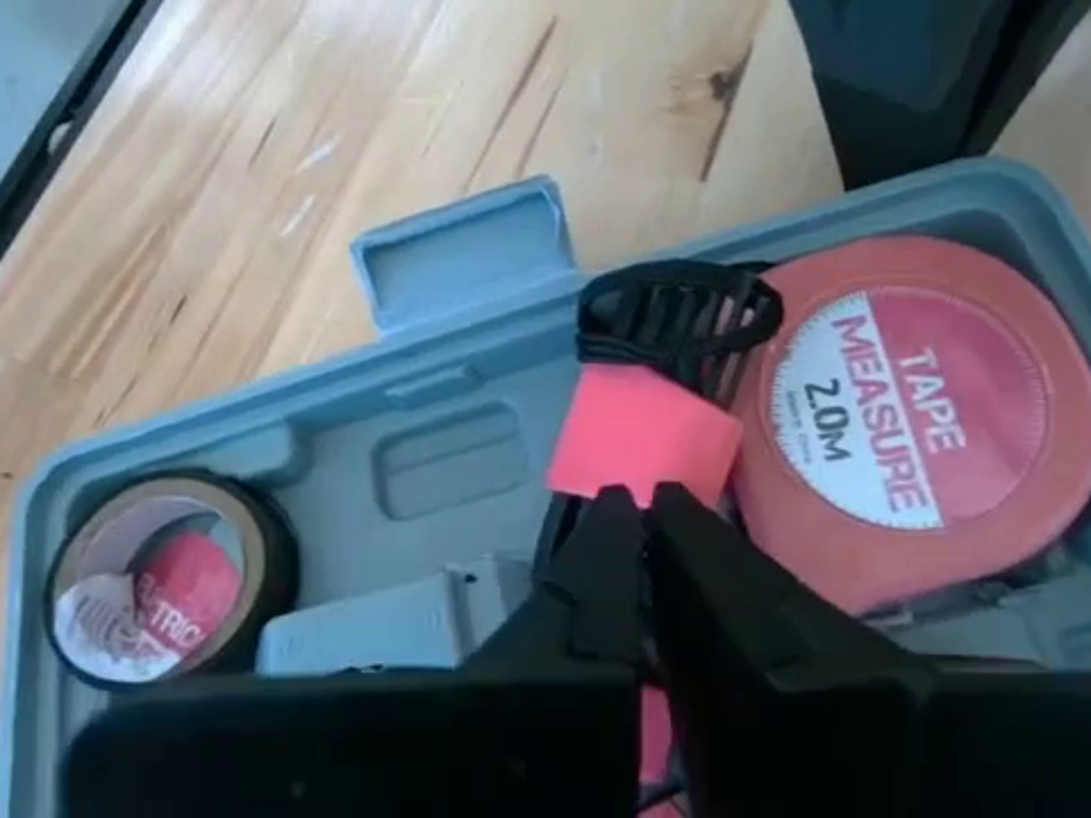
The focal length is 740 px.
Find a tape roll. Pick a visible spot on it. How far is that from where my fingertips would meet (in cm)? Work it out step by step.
Where the fingertips would meet: at (645, 537), depth ≈ 10.9 cm
Tape roll: at (173, 576), depth ≈ 14.4 cm
Ahead = object depth − fingertip depth = 14.4 − 10.9 = 3.5 cm
Right of the fingertips ≈ -8.9 cm
Down from the fingertips ≈ 1.4 cm
Total distance = √(ahead² + right² + down²) = √(3.5² + (-8.9)² + 1.4²) = 9.7 cm
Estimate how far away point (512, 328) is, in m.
0.139
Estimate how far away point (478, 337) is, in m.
0.140
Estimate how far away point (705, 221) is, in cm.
15.0
